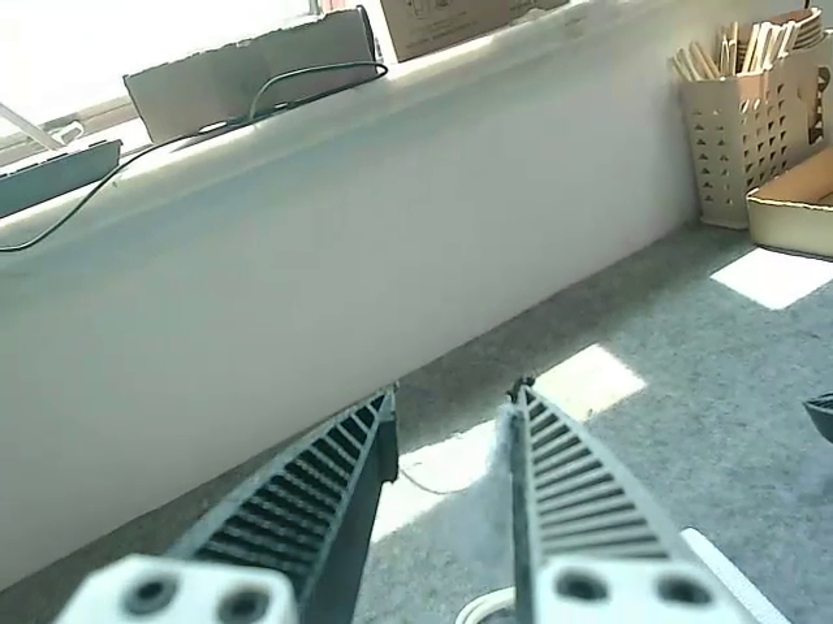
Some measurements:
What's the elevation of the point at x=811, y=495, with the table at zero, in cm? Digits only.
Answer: 0.0
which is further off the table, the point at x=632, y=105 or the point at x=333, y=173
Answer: point at x=333, y=173
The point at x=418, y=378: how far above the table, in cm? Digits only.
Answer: 0.0
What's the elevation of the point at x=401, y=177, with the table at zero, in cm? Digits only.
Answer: 18.0
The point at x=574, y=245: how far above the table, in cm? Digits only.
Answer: 4.1
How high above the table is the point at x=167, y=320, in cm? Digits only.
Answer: 15.0
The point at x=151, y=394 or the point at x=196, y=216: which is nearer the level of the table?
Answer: point at x=151, y=394
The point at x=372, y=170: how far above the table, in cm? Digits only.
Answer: 19.5
